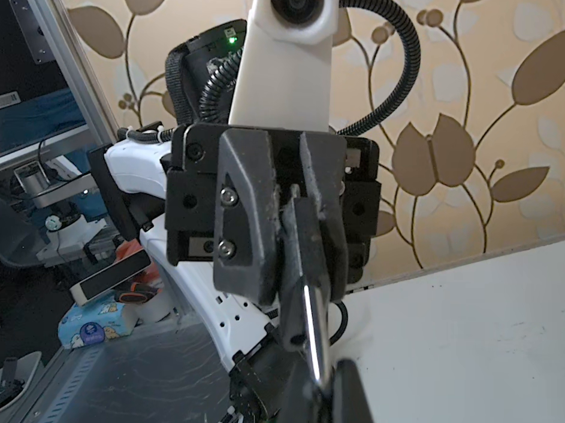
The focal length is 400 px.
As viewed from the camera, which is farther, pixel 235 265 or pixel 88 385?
pixel 88 385

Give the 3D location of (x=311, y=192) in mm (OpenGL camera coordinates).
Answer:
(12, 7, -148)

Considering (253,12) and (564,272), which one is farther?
(564,272)

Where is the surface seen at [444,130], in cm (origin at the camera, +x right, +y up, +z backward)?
(29.4, 13.7, -68.8)

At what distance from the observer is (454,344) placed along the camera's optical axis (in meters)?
0.60

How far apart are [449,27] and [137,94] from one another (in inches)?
21.67

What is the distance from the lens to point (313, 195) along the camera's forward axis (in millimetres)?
146

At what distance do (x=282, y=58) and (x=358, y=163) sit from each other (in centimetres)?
6.4

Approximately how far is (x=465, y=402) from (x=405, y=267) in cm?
32.2

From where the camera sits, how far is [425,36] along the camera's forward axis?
24.46 inches

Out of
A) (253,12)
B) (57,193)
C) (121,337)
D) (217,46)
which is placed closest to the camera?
(253,12)

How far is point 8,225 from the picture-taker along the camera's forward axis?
1641mm

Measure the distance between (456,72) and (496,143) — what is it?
0.15m

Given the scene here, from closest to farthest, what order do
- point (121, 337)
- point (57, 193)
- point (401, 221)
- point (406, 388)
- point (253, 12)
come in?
point (253, 12) < point (406, 388) < point (401, 221) < point (57, 193) < point (121, 337)

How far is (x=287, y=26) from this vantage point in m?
0.16

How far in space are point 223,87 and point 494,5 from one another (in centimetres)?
57.8

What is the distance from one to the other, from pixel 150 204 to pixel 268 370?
23.5 cm

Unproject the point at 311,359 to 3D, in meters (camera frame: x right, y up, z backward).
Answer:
(0.007, -0.031, -0.095)

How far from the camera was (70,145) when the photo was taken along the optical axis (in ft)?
2.74

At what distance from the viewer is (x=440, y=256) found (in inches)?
31.55

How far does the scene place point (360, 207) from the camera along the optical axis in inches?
8.08

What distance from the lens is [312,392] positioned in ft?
0.28

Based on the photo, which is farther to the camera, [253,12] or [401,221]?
[401,221]
